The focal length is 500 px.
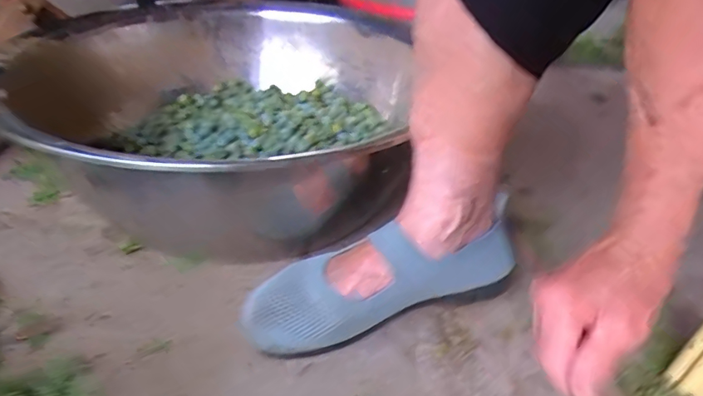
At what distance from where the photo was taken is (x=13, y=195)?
0.55m

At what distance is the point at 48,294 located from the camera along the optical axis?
43.1 centimetres

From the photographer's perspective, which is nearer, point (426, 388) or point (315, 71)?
point (426, 388)

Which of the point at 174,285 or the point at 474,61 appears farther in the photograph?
the point at 174,285

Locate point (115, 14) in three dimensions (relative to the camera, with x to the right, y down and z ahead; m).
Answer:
(-0.291, -0.226, 0.626)

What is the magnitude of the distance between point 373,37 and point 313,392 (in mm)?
440

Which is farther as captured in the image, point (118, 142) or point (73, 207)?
point (118, 142)

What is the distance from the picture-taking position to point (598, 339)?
0.978 feet

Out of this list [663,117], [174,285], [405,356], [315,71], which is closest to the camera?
[663,117]

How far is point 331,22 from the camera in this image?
0.66 meters

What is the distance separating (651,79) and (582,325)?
153 mm

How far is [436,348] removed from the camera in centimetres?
40.2

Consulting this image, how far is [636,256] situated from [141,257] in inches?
16.11

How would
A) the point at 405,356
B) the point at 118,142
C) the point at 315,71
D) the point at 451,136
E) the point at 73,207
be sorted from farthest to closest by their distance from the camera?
the point at 315,71 > the point at 118,142 > the point at 73,207 > the point at 405,356 > the point at 451,136

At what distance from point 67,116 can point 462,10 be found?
0.54 metres

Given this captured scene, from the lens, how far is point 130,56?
63.5 cm

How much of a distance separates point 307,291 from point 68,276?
0.23 metres

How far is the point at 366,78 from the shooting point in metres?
0.67

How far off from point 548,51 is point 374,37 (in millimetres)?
330

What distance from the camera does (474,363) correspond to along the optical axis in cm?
39.4

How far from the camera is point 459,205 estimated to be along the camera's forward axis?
0.38 meters

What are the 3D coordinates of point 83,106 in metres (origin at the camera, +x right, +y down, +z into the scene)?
(-0.343, -0.117, 0.648)

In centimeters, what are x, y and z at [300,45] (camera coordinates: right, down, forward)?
(-6.9, -20.7, 68.7)
